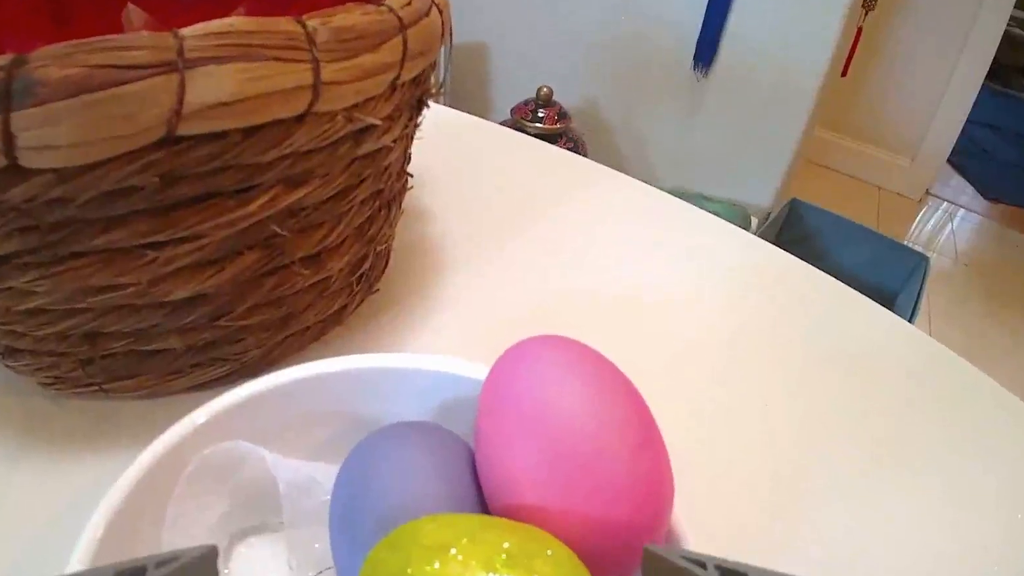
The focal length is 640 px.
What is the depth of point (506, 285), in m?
0.30
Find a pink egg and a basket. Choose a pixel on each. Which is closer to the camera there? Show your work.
Pink egg: pixel (574, 462), depth ~ 12.5 cm
Basket: pixel (148, 213), depth ~ 17.6 cm
Depths: 12.5 < 17.6
Answer: pink egg
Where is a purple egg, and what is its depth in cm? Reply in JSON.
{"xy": [404, 471], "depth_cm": 14.8}
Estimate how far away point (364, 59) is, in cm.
18.1
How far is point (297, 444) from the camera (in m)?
0.18
